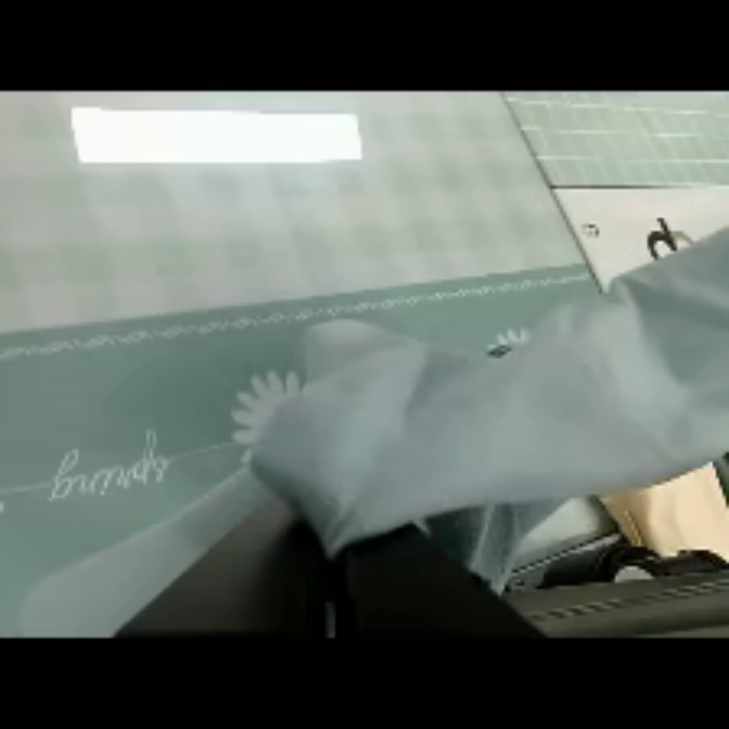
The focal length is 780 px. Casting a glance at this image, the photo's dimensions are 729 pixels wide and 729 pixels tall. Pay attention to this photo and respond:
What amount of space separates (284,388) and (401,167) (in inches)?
13.56

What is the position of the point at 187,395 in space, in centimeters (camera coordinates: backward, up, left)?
(-67.0, -1.6, 13.1)

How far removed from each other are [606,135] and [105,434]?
867 millimetres

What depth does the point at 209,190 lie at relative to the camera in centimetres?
77.3

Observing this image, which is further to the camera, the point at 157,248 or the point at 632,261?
the point at 632,261

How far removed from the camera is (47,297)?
2.129 ft

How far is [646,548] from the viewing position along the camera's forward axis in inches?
30.71

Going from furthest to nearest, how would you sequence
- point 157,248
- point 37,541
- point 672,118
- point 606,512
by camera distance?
point 672,118 > point 606,512 > point 157,248 > point 37,541

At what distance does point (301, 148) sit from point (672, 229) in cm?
57.7

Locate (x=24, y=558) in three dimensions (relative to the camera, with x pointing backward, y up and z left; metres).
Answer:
(-0.559, -0.130, 0.225)

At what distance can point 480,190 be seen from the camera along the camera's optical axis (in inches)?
37.79

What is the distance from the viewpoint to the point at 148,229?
0.722 m

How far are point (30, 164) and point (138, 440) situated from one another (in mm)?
272

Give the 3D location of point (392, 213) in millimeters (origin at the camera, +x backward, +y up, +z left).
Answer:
(-876, 184, -59)

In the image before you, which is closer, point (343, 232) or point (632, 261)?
point (343, 232)

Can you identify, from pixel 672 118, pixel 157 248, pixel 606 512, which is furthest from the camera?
pixel 672 118

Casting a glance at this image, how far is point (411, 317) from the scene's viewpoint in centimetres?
82.5

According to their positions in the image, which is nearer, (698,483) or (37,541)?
(37,541)

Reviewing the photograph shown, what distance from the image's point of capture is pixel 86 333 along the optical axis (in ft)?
2.138

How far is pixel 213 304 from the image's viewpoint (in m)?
0.720

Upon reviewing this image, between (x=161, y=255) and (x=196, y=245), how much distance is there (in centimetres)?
3.8

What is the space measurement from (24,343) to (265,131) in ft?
1.190

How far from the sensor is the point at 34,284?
0.649 m
